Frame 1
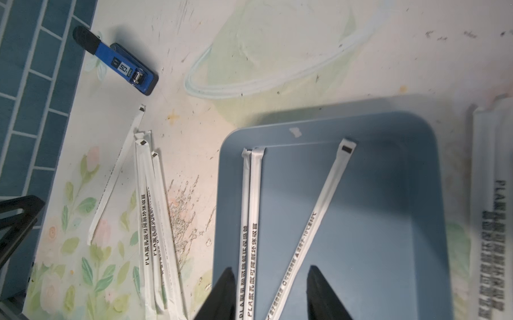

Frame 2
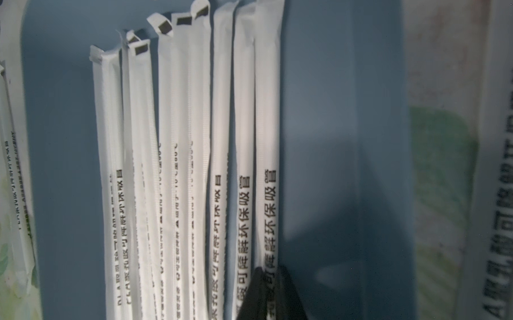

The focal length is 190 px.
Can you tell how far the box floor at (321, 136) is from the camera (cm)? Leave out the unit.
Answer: 8.6
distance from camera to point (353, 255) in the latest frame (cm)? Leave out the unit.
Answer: 8.1
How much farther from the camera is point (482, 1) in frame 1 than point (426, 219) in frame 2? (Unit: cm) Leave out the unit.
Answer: 9.7
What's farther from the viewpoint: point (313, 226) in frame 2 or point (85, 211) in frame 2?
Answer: point (85, 211) in frame 2
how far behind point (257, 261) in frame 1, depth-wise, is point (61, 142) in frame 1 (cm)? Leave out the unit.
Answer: 24.7
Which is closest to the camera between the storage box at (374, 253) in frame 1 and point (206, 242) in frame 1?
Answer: storage box at (374, 253) in frame 1
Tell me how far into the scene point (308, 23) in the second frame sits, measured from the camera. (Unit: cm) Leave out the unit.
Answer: 8.9
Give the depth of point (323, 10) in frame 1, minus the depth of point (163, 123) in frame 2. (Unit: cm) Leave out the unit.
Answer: 11.2
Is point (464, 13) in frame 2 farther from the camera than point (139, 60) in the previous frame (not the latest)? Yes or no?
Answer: no
